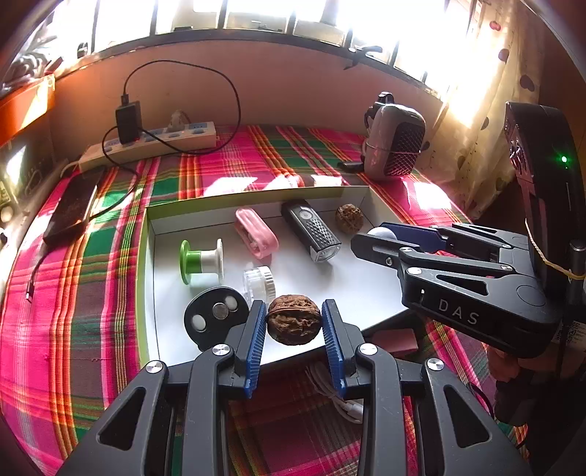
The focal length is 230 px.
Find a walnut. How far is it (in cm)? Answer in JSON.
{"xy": [293, 318], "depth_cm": 10.9}
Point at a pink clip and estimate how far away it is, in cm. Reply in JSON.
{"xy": [261, 242], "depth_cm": 18.1}
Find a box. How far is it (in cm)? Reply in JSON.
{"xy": [365, 290], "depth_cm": 19.4}
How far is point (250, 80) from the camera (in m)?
0.361
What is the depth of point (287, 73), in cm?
36.9
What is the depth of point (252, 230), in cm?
18.4
